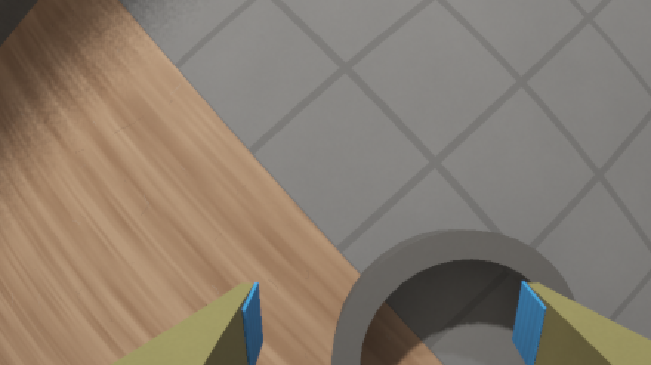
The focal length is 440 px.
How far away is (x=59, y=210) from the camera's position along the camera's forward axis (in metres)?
0.186

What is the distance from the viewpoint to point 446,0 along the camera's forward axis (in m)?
0.181

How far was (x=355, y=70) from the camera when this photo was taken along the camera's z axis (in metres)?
0.181

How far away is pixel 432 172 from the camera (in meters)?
0.175

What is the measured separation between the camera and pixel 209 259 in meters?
0.178

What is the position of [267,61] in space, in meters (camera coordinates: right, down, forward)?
(-0.025, -0.052, 0.184)

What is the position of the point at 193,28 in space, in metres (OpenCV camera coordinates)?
(-0.060, -0.070, 0.188)

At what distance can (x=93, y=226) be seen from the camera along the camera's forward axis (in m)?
0.184

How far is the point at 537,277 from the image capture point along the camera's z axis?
0.145 metres

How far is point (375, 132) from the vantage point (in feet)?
0.583

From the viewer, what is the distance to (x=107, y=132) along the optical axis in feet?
0.613

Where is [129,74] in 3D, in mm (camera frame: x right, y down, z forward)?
(-91, -51, 189)
